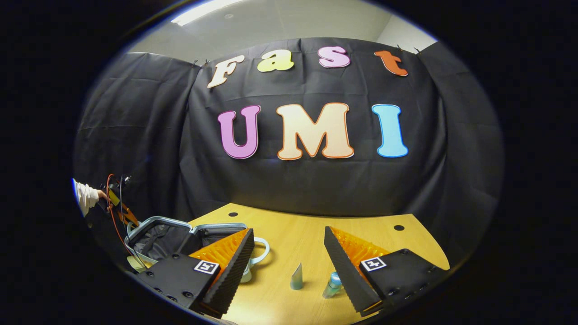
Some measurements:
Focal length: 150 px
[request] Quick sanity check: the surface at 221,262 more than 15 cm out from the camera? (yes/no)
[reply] No
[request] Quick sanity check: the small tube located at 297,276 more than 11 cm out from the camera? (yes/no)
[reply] Yes
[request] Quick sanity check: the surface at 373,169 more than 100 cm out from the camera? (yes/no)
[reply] No
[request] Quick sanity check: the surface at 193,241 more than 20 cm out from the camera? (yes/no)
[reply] Yes
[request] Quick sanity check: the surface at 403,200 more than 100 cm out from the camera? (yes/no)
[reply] No
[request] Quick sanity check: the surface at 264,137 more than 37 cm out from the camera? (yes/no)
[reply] Yes
